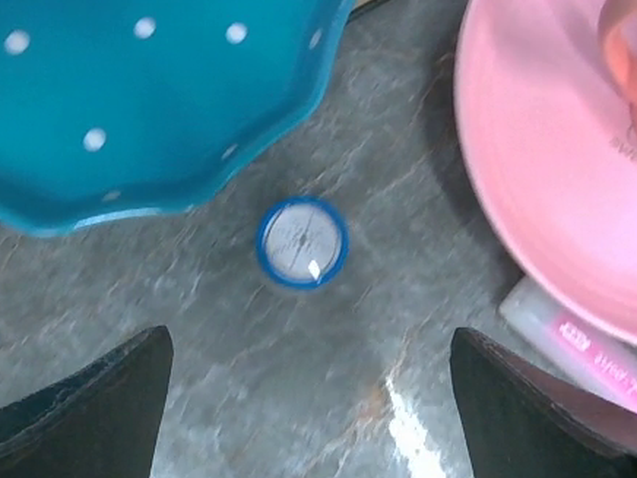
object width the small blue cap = 27 millimetres.
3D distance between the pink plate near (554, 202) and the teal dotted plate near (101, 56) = 181 millimetres.
